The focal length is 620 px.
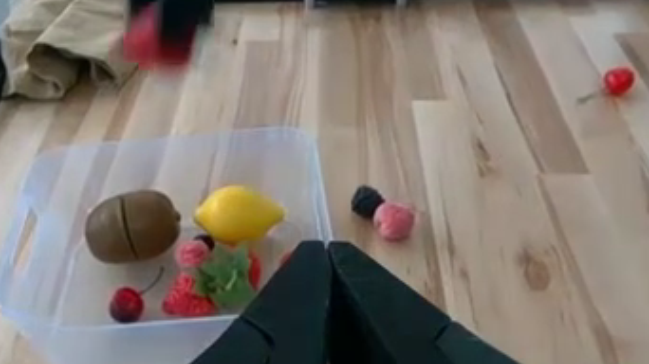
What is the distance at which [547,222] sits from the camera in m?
0.49

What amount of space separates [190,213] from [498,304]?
229 millimetres

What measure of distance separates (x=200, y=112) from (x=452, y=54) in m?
0.28

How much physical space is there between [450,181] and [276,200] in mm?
152

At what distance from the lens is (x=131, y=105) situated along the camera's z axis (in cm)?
60.5

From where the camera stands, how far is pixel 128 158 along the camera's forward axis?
499 mm

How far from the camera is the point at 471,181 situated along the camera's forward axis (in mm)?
524

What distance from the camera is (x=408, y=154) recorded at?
1.803 feet

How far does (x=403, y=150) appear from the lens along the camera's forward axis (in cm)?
55.4

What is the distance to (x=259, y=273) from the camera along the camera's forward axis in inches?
16.70

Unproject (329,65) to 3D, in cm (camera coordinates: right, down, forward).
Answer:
(0.4, -12.5, 65.7)

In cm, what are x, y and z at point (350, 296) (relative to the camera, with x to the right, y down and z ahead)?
(0.3, 1.6, 8.5)

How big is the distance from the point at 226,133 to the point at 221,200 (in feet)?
0.38

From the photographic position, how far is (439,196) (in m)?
0.51

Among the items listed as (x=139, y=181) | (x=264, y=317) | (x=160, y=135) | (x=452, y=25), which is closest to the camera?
(x=264, y=317)

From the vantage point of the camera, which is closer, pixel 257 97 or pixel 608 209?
pixel 608 209

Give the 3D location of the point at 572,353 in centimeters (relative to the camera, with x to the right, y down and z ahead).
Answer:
(15.0, 10.5, 38.8)

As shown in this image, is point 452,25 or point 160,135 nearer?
point 160,135

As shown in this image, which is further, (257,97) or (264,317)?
(257,97)

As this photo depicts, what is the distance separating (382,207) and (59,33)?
1.276 feet

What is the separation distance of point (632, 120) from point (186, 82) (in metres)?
0.43

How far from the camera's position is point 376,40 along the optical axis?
69.3 centimetres

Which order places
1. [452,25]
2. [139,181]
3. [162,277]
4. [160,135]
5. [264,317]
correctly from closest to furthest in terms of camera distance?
[264,317] < [162,277] < [139,181] < [160,135] < [452,25]
